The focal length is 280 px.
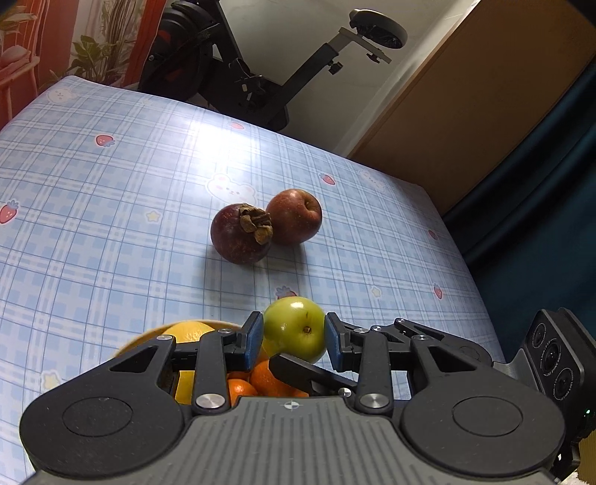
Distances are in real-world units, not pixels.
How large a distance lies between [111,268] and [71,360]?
91 mm

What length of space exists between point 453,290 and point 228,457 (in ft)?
1.74

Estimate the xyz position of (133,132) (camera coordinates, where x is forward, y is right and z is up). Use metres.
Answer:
(0.310, -0.215, 0.165)

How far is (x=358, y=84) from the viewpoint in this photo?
104.7 centimetres

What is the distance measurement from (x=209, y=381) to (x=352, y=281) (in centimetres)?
29.3

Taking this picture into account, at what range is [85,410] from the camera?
4.6 centimetres

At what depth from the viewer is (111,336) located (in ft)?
0.60

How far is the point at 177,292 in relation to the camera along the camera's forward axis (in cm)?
23.3

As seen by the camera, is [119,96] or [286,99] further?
[286,99]

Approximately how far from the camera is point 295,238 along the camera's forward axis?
29.6cm

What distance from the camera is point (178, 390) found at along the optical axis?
0.14m

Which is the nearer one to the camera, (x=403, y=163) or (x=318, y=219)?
(x=318, y=219)

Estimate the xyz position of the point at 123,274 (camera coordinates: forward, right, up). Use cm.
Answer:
(21.4, -14.8, -1.8)

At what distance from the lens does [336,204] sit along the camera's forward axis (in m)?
0.42

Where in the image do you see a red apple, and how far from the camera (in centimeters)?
[294, 216], 28.3 centimeters

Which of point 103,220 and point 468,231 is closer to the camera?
point 103,220

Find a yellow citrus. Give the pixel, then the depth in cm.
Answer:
(186,332), 16.4 cm

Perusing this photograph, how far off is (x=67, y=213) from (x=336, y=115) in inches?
48.41

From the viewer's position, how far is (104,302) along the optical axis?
19.2 centimetres

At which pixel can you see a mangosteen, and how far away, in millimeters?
[240,233], 242 millimeters

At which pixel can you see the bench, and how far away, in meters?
(112,224), 0.231 meters
